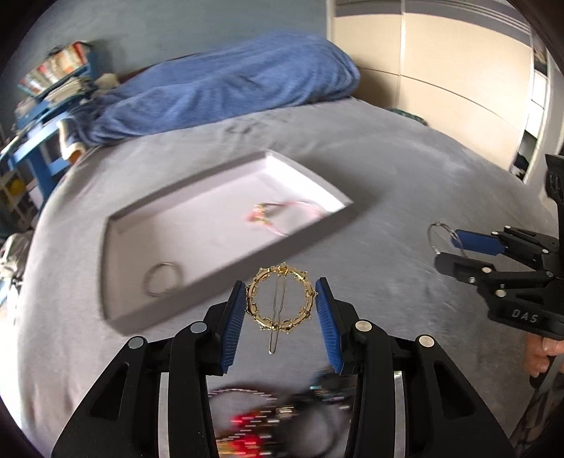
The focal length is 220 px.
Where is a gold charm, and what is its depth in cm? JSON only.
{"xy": [275, 323], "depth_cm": 11.2}
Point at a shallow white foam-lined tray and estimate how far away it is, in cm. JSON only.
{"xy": [192, 224], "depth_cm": 27.5}
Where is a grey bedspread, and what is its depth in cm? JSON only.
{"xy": [406, 175], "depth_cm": 35.6}
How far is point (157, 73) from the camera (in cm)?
72.3
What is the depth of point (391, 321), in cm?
17.0
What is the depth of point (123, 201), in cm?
33.7
